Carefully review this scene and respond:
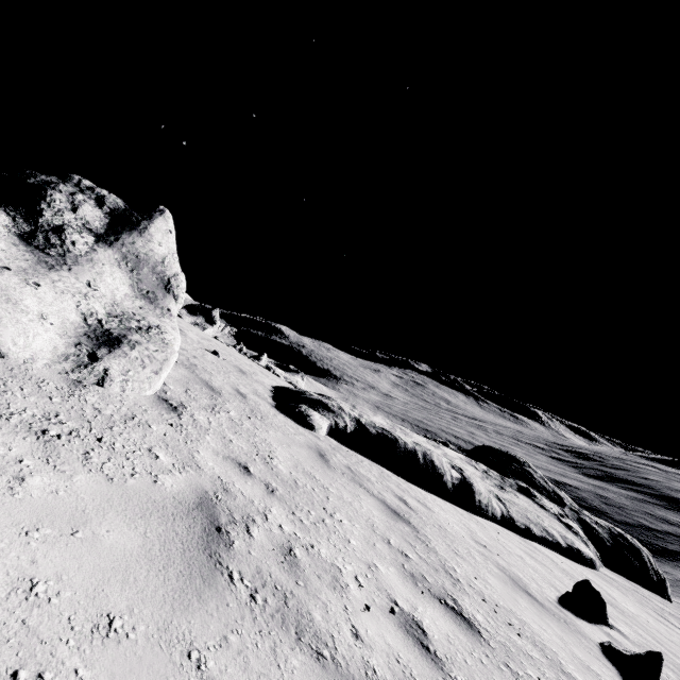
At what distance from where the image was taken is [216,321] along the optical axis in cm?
2805

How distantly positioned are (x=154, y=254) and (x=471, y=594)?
7.03 metres

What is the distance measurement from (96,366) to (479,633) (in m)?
5.10

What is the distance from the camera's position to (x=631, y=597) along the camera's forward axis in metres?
11.4

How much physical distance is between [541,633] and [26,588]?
569 centimetres

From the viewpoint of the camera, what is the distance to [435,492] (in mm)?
9812

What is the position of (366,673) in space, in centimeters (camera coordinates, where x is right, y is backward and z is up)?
(17, -220, -215)

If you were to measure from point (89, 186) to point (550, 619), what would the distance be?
9.94 metres

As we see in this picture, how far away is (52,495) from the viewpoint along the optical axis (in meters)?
2.07

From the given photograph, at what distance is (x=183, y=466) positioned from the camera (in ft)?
10.7

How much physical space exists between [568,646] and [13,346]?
24.8 feet

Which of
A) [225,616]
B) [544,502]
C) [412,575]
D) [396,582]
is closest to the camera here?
[225,616]

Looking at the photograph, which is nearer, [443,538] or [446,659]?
[446,659]

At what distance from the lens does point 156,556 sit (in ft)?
6.89

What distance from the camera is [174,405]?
4652mm

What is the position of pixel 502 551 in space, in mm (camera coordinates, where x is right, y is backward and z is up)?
(3623, -7602, -4739)

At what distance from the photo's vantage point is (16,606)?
4.71 feet

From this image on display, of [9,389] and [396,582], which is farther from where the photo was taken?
[396,582]

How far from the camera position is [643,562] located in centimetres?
1791

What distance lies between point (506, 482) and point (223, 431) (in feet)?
60.8

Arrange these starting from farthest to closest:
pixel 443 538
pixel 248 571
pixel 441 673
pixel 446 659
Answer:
pixel 443 538, pixel 446 659, pixel 441 673, pixel 248 571

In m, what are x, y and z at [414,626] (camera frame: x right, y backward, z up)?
(0.66, -3.00, -2.53)

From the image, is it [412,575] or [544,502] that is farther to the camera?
[544,502]
